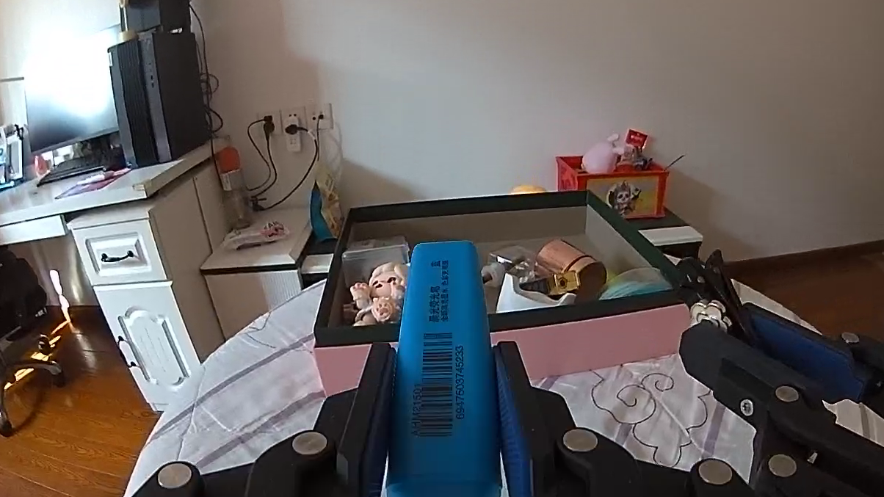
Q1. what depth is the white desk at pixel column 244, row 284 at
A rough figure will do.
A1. Roughly 117 cm.

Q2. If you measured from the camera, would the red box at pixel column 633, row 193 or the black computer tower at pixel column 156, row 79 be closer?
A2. The black computer tower sits closer.

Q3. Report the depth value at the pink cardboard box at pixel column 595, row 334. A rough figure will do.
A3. Its depth is about 30 cm.

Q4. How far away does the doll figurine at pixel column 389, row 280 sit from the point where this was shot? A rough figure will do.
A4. Somewhere near 33 cm.

